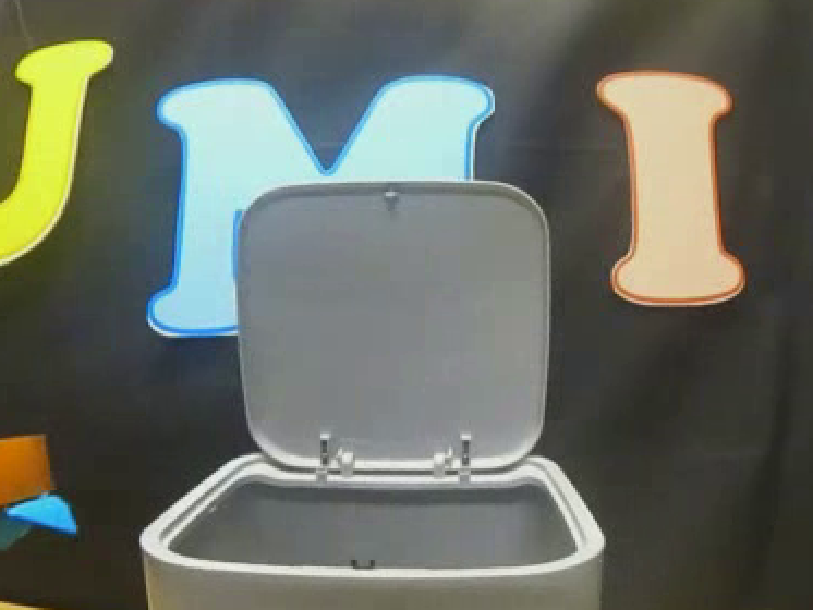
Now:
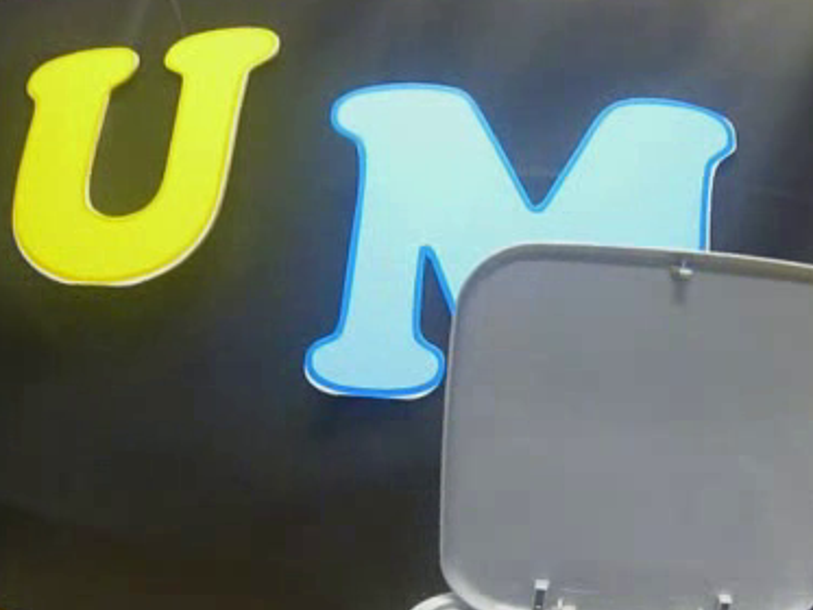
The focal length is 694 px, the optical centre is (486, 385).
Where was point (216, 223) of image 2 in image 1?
[67, 208]
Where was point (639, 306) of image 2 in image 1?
[364, 225]
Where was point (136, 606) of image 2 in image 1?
[28, 552]
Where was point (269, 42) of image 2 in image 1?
[104, 52]
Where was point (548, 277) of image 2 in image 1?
[296, 210]
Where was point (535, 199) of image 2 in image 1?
[325, 165]
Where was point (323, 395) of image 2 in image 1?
[164, 339]
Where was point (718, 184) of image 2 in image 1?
[479, 140]
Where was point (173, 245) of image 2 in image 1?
[30, 229]
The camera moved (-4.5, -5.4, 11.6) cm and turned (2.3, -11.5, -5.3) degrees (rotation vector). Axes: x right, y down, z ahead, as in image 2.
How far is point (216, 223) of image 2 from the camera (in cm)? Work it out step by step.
Match in image 1: (67, 208)
Lens distortion: too large to triangulate
Depth by eye: about 56.6 cm
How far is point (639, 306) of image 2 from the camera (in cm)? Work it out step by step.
Match in image 1: (364, 225)
Lens distortion: too large to triangulate
Depth by eye: about 27.5 cm
